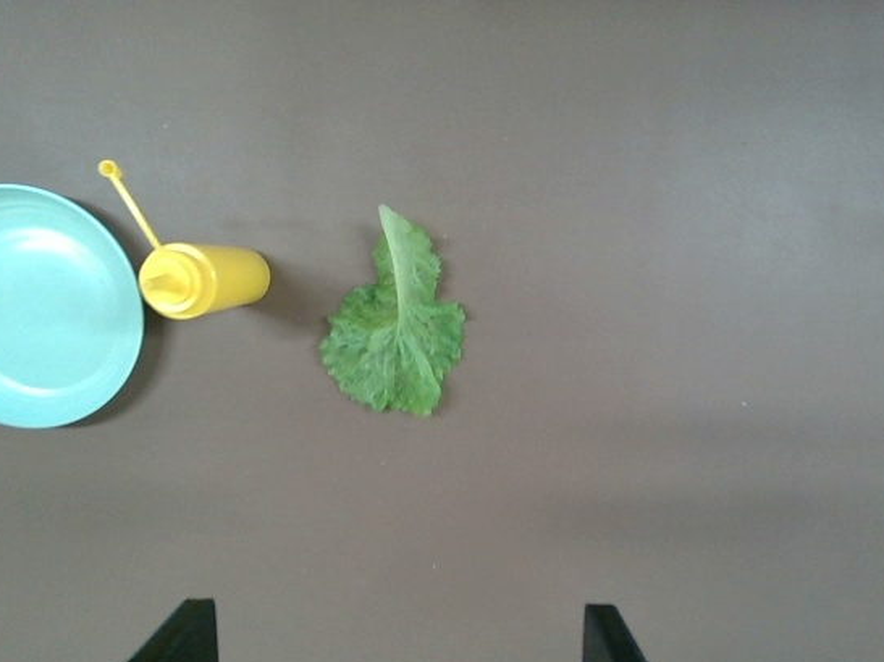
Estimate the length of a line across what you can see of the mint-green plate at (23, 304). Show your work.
Actual size ≈ 19.8 cm
Opposite edges: (35, 188), (35, 428)
Size in the image = 428 - 188 = 240 px
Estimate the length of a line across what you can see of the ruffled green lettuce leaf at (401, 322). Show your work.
Actual size ≈ 14.4 cm
Opposite edges: (365, 405), (434, 250)
Size in the image = √((434 - 365)² + (405 - 250)²) = 170 px
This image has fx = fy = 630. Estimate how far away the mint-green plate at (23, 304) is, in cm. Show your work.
Depth = focal length × actual size / size in the image = 630 × 19.8 / 240 = 52.0 cm
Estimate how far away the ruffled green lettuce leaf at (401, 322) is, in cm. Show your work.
Depth = focal length × actual size / size in the image = 630 × 14.4 / 170 = 53.4 cm
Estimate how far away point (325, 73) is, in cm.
49.8
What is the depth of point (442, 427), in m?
0.555
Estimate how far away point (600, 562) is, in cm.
58.1
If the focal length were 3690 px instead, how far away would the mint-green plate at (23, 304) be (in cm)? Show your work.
Depth = focal length × actual size / size in the image = 3690 × 19.8 / 240 = 304.4 cm
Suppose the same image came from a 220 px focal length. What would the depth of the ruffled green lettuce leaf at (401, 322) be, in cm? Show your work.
Depth = focal length × actual size / size in the image = 220 × 14.4 / 170 = 18.6 cm
